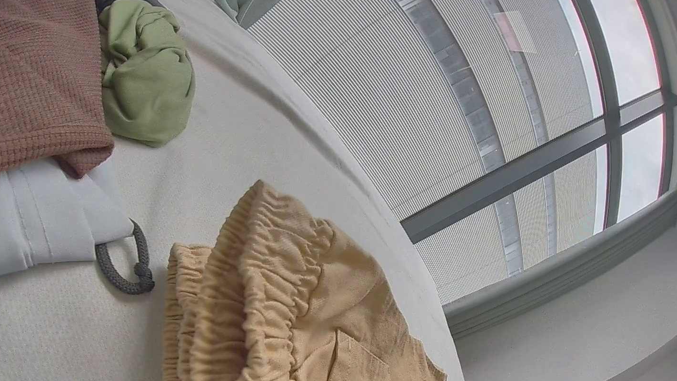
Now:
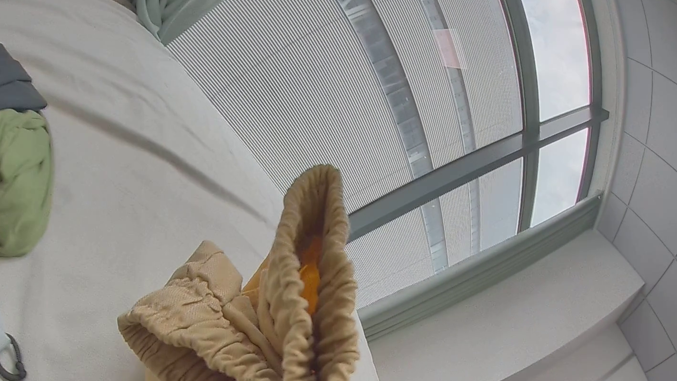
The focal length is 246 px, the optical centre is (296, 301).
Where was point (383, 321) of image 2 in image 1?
[462, 322]
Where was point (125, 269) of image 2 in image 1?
hidden
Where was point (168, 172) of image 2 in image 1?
[287, 125]
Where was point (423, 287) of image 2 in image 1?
[510, 285]
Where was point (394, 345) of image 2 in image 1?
[474, 348]
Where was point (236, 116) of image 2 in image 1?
[321, 100]
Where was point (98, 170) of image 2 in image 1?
[227, 101]
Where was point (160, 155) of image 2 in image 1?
[276, 109]
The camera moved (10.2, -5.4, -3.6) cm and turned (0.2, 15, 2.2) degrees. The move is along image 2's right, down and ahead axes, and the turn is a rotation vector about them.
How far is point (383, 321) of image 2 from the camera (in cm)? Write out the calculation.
In image 1: (462, 322)
Lens distortion: too large to triangulate
Depth ≈ 195.0 cm
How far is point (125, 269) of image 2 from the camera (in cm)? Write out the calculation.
In image 1: hidden, so can't triangulate
Depth ≈ 22.6 cm
